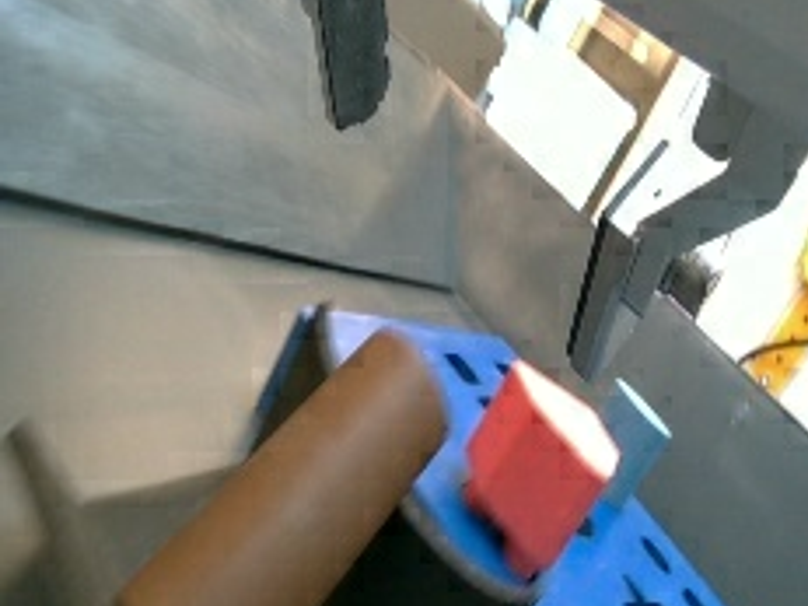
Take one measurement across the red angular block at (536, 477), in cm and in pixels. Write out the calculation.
Physical size ≈ 5.3 cm
Edge pixels: (474, 436), (585, 510)
Size in pixels = √((585 − 474)² + (510 − 436)²) = 133 px
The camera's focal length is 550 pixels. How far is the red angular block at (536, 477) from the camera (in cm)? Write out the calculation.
Depth = focal length × physical size / size in pixels = 550 × 5.3 / 133 = 21.9 cm
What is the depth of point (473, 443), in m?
0.248
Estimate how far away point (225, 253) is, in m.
0.374
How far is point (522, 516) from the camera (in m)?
0.226
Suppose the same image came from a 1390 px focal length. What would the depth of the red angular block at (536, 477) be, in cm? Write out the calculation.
Depth = focal length × physical size / size in pixels = 1390 × 5.3 / 133 = 55.4 cm
